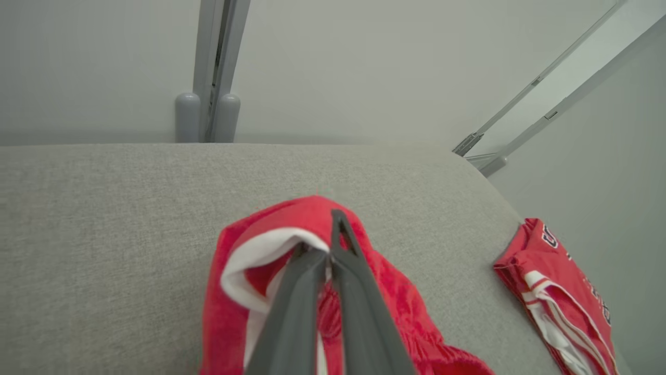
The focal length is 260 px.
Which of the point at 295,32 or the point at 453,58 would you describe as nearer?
the point at 295,32

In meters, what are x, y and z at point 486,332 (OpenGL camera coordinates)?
(0.147, -0.145, -0.242)

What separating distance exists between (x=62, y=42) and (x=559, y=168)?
121.0cm

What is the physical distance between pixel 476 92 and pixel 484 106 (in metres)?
0.134

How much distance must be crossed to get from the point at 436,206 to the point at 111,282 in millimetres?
332

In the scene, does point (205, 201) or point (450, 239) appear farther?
point (450, 239)

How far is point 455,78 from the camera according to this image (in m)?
0.709

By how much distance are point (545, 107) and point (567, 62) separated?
149 mm

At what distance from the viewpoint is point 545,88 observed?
85.3 centimetres

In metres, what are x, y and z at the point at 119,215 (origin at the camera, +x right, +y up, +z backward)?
(-0.143, -0.023, -0.169)

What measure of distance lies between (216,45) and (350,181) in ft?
1.031

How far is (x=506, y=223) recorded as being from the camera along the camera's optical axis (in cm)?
40.8

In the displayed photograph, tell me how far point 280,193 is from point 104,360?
0.509 feet

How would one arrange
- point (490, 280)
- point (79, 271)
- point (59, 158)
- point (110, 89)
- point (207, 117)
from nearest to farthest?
point (79, 271), point (59, 158), point (490, 280), point (110, 89), point (207, 117)

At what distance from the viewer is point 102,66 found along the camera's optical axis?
0.337 meters

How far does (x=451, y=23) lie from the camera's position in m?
0.542

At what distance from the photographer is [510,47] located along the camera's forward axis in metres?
0.677

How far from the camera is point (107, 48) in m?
0.324

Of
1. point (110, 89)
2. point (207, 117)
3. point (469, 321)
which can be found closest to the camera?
point (469, 321)

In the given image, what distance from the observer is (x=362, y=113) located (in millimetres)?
688

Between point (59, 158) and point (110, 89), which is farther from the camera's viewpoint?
point (110, 89)

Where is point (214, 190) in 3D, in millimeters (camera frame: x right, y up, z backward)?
(-97, -8, -211)

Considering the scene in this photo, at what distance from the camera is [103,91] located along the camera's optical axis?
0.363m
